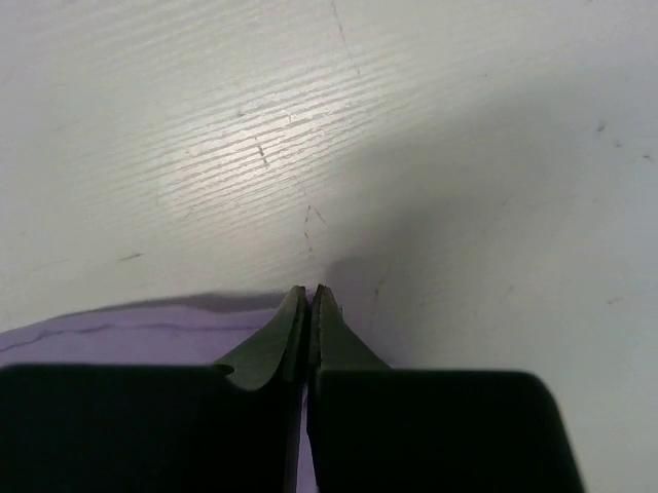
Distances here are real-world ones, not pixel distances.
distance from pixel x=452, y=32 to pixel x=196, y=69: 101 millimetres.
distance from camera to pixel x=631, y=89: 154 millimetres.
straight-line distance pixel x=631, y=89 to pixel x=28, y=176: 251 millimetres.
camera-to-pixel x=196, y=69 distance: 160 millimetres.
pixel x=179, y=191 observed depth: 172 millimetres.
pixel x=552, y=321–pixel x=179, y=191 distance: 173 millimetres.
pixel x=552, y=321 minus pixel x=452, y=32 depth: 24 millimetres.
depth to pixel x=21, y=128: 169 millimetres.
